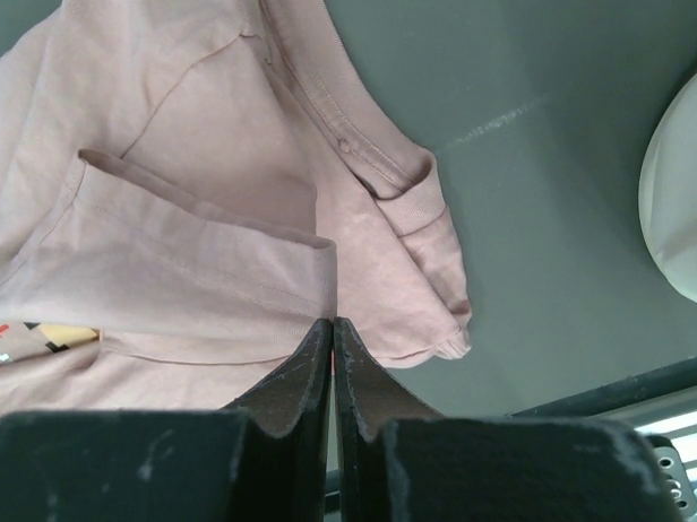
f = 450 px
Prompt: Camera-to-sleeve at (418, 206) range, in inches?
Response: 8.8 in

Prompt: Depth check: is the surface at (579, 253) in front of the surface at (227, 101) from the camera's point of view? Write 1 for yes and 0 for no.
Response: 0

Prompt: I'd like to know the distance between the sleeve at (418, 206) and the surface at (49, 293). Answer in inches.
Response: 7.9 in

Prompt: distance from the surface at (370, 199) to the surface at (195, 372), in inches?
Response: 6.4 in

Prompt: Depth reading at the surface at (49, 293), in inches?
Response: 9.2 in

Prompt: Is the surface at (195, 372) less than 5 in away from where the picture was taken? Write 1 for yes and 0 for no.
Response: 0

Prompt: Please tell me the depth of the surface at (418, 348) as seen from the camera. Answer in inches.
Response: 9.7 in

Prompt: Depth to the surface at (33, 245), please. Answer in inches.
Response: 9.5 in

